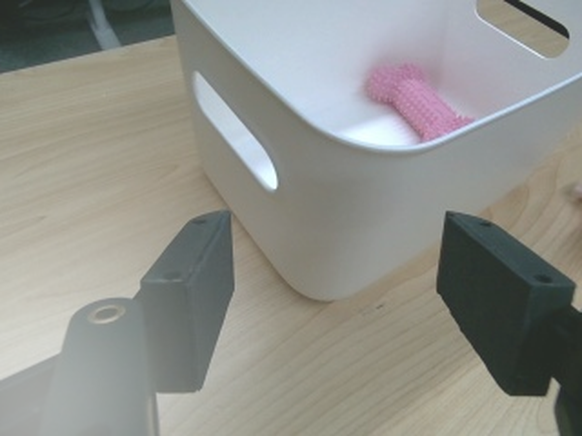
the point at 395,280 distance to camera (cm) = 27
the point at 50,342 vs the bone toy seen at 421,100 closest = point at 50,342
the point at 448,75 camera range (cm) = 37
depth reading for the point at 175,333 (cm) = 7
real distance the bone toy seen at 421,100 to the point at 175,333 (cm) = 32
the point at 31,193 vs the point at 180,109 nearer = point at 31,193
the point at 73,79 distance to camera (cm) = 36
